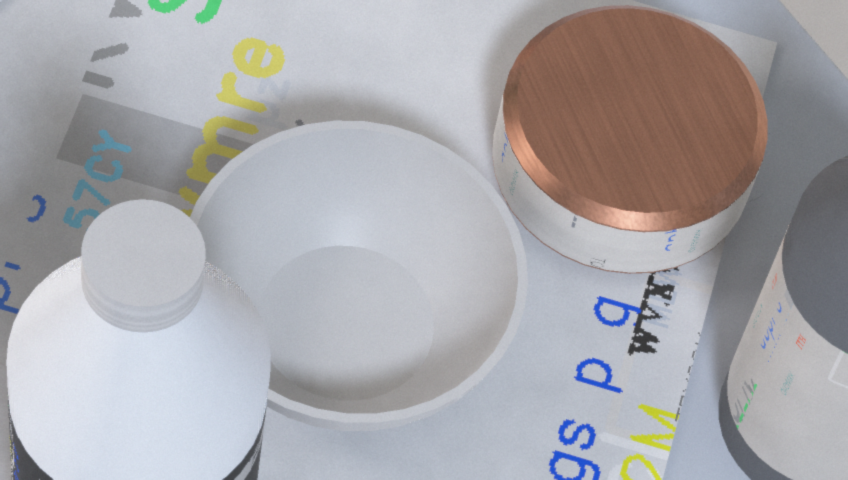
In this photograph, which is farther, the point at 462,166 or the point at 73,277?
the point at 462,166

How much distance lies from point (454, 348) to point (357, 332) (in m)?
0.031

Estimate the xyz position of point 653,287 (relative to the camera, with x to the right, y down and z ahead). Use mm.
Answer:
(73, 15, 913)

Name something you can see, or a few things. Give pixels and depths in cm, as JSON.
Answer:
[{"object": "bowl", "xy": [367, 270], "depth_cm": 90.0}, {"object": "can", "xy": [628, 139], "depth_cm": 89.8}]

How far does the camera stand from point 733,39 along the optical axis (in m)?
0.965

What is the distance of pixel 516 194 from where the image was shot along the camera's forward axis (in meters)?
0.907

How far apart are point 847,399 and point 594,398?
0.323 ft

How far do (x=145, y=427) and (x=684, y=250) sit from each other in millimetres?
245

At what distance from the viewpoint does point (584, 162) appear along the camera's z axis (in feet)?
2.927

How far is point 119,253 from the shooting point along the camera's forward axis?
0.692m

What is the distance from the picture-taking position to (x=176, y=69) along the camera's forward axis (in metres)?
0.936

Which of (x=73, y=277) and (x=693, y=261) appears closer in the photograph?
(x=73, y=277)

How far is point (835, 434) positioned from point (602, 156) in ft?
0.391

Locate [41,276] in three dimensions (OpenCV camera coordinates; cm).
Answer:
(-11.9, 1.1, 89.2)

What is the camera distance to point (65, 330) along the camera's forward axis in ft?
2.343

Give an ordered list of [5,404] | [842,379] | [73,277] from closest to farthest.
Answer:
[73,277], [842,379], [5,404]

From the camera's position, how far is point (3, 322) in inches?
34.73

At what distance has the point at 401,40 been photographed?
95.1 centimetres
